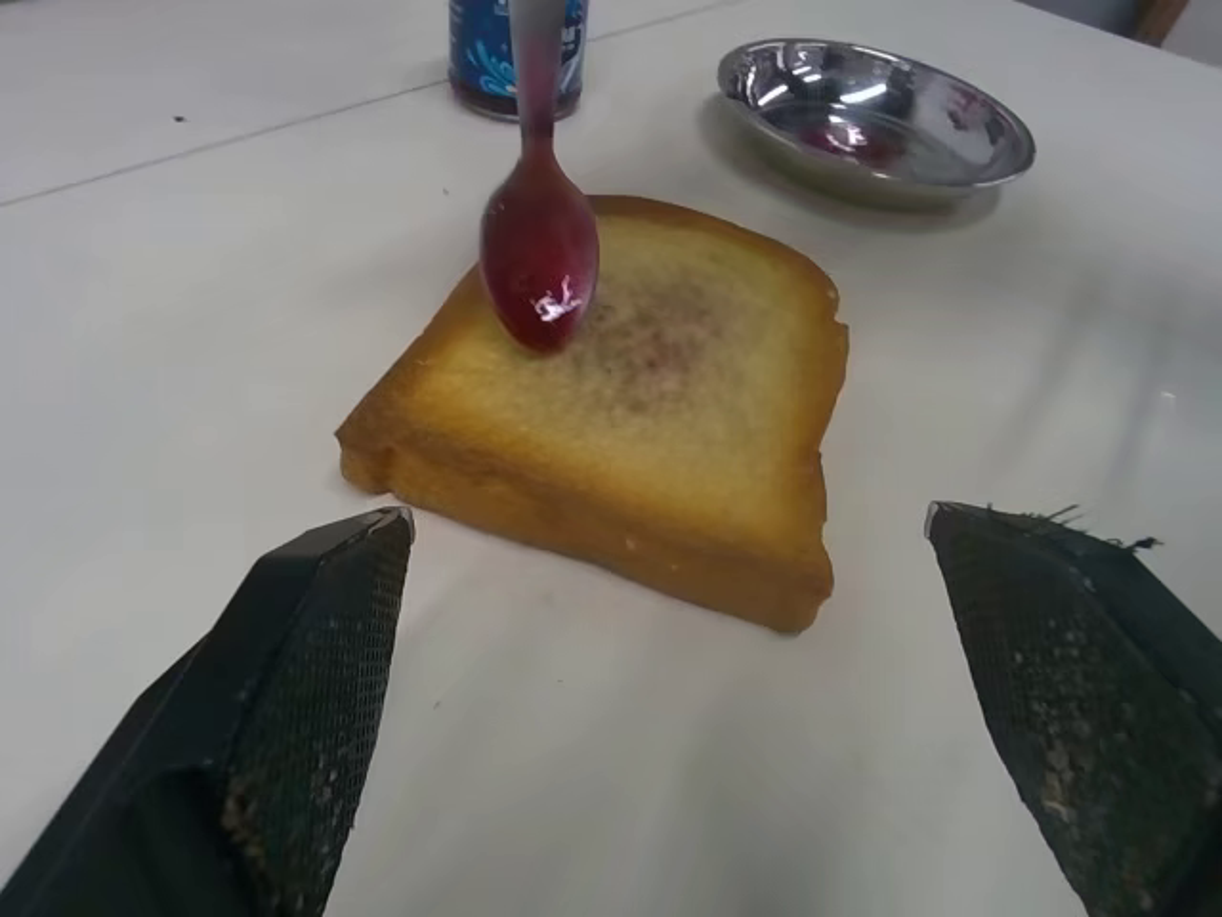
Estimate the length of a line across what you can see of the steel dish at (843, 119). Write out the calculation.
Physical size ≈ 13.2 cm
Edges: (718, 86), (1028, 169)
Apparent size = √((1028 − 718)² + (169 − 86)²) = 321 px
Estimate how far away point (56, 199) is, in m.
0.244
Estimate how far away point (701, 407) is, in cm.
18.5
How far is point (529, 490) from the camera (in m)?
0.163
